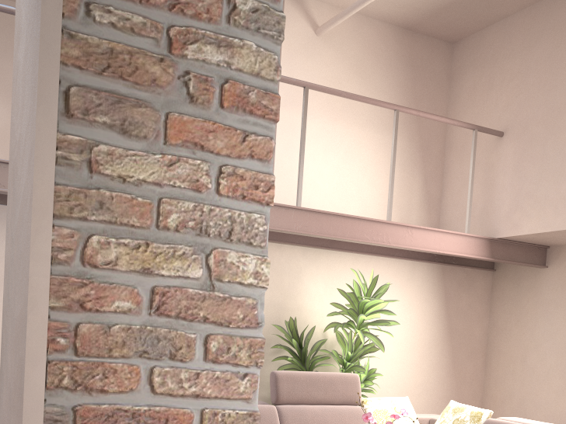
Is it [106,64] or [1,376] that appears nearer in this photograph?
[106,64]

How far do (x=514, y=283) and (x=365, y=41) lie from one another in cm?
277

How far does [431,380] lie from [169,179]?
6180mm

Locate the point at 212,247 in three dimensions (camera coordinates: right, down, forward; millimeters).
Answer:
(-133, 68, 1352)

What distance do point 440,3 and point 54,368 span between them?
6289 mm

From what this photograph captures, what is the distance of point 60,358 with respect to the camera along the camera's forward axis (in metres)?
1.20

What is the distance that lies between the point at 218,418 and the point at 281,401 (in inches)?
157

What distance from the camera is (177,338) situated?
50.8 inches

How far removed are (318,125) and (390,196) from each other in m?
1.12

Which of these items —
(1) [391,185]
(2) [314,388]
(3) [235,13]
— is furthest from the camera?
(1) [391,185]

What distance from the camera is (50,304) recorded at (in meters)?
1.20

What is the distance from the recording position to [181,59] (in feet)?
4.49

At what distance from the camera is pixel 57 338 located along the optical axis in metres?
1.20

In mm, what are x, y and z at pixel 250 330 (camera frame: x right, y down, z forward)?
(-63, 230, 1368)

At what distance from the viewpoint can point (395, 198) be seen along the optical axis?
7.14 metres

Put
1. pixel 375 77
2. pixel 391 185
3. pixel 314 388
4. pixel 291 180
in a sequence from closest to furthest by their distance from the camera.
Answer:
pixel 314 388
pixel 391 185
pixel 291 180
pixel 375 77

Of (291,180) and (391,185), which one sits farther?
(291,180)

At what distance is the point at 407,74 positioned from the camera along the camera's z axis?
24.1 ft

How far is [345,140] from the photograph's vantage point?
6937 millimetres

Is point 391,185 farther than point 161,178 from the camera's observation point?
Yes

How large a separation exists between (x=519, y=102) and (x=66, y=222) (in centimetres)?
605

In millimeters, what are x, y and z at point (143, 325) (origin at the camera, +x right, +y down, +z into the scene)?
(-254, 204, 1268)

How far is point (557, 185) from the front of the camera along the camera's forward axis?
6077 millimetres
